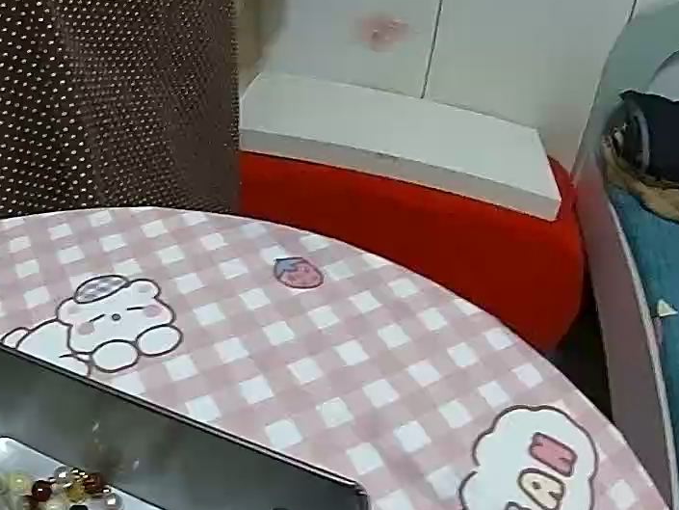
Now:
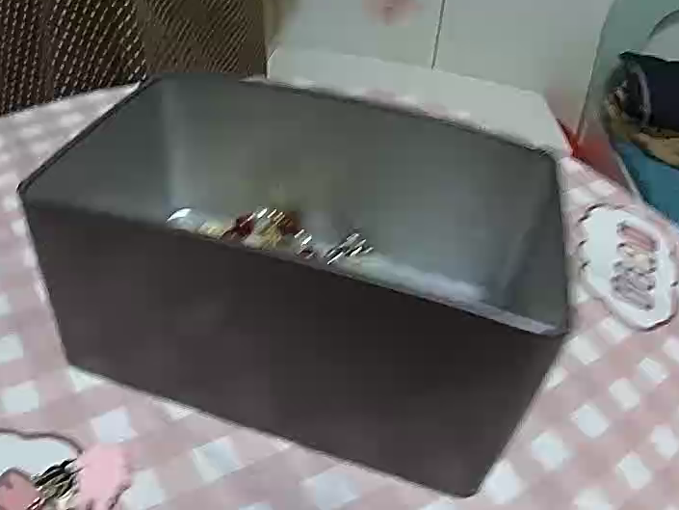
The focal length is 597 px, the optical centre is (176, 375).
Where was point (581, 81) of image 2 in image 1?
[578, 119]
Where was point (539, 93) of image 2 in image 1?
[534, 130]
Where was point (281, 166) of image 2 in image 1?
[80, 432]
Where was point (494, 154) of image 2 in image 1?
[298, 480]
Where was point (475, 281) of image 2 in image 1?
out of view
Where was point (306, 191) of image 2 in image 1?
[109, 457]
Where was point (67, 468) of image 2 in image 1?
out of view
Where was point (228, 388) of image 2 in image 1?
out of view
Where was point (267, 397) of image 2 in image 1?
out of view
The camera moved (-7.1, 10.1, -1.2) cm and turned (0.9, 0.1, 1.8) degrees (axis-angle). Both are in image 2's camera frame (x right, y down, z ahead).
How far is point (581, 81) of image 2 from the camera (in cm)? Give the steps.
Same point in image 1: (578, 119)
Lens distortion: too large to triangulate
Depth: about 98.0 cm
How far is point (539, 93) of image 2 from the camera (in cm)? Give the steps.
Same point in image 1: (534, 130)
Lens distortion: too large to triangulate
Depth: about 104.4 cm
